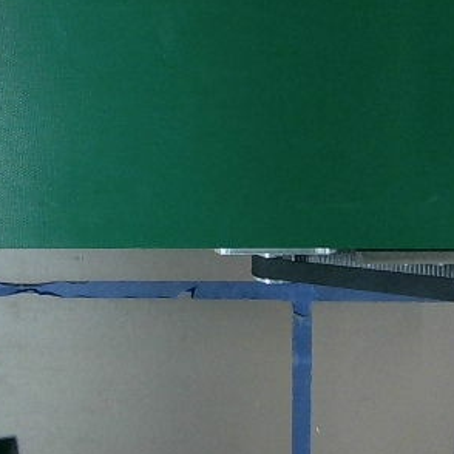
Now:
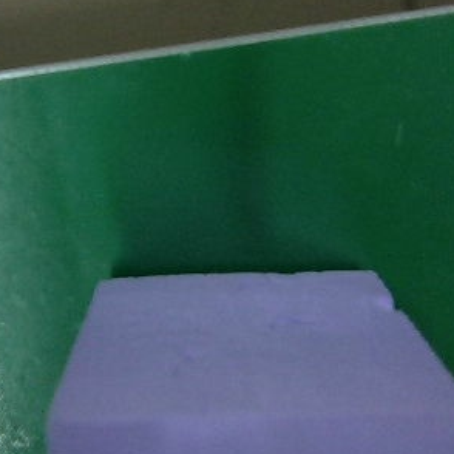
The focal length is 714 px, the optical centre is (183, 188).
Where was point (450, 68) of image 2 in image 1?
out of view
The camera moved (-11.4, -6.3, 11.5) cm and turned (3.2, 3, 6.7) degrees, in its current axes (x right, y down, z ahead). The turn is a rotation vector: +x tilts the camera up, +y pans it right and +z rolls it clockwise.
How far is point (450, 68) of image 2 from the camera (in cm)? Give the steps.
Match in image 1: out of view, so can't triangulate
Depth by eye ≈ 14.6 cm
